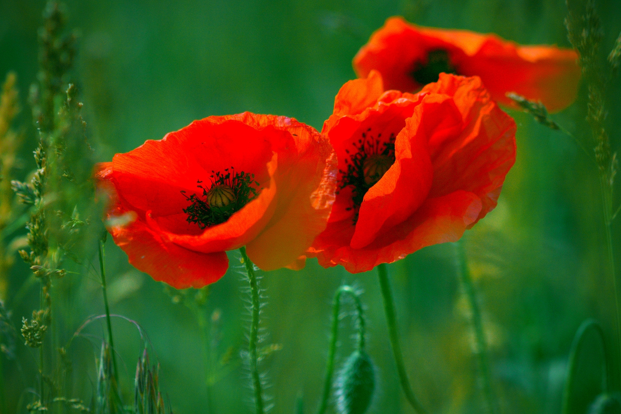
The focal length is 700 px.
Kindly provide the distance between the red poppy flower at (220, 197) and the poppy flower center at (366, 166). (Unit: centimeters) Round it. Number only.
5
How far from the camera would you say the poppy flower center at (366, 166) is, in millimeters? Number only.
216
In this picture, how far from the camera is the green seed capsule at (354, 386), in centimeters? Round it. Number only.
22
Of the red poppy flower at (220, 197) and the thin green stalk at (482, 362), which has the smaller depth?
red poppy flower
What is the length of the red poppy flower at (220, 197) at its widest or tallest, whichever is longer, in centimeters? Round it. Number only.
6
